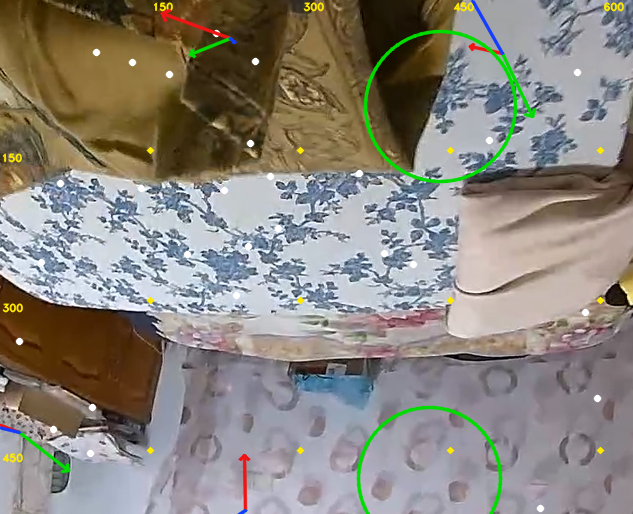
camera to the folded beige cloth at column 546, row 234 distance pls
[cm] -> 31.9 centimeters.
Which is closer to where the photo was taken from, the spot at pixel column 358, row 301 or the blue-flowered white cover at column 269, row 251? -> The blue-flowered white cover at column 269, row 251.
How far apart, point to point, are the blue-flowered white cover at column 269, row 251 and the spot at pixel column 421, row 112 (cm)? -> 23.5 centimeters.
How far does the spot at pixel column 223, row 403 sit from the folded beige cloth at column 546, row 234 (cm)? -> 219.0 centimeters.
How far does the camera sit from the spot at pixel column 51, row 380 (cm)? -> 177.0 centimeters.
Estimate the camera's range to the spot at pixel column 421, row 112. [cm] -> 23.3 centimeters.
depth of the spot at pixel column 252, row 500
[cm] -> 209.7 centimeters.
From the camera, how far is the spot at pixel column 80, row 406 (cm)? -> 193.6 centimeters.
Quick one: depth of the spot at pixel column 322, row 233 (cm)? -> 40.4 centimeters.
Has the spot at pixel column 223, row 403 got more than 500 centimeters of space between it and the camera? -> No.
